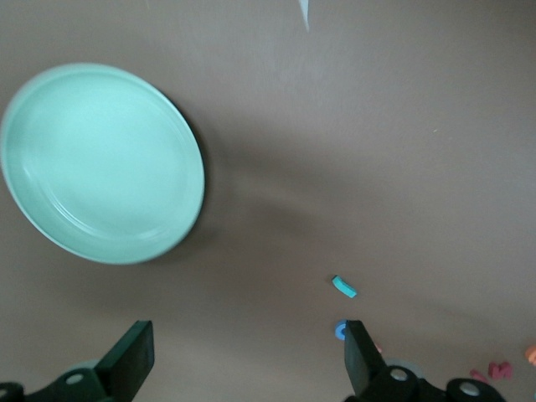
gap between jaw tips and the plate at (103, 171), in centimetres? Leave out the unit. -> 26.2
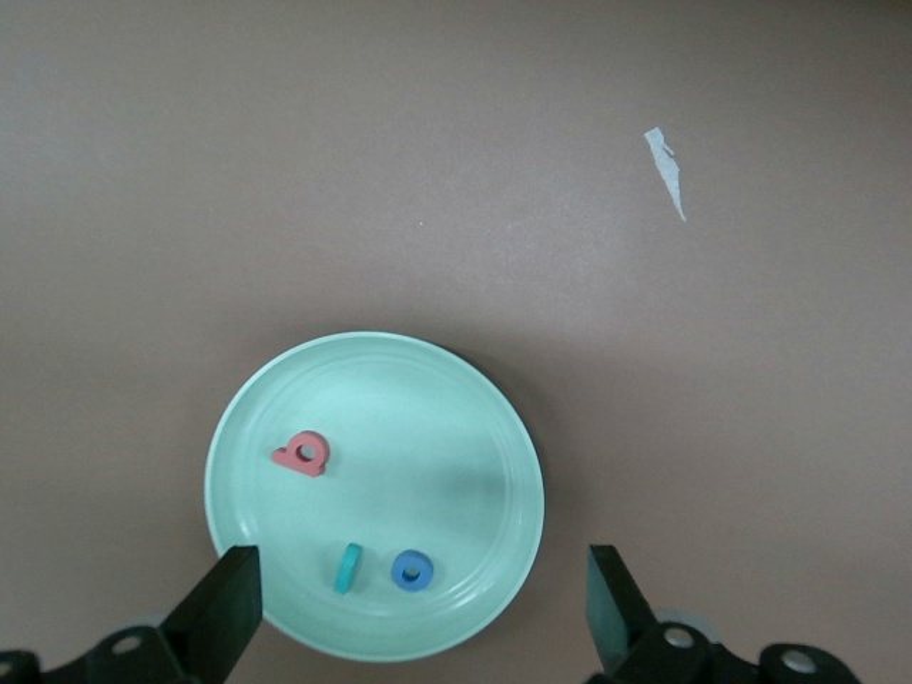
gap between jaw tips and the green plate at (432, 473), in centimetres? Leave out the unit. -> 17.2
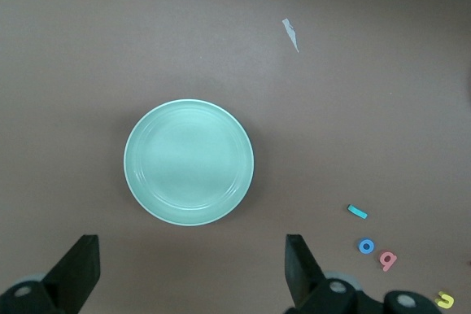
gap between jaw tips and the green plate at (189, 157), in centimetres? Leave out the unit. -> 33.8
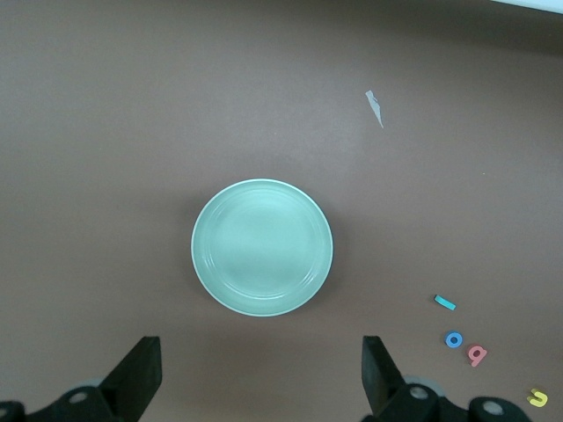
gap between jaw tips and the green plate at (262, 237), in centimetres? Leave out the unit. -> 33.4
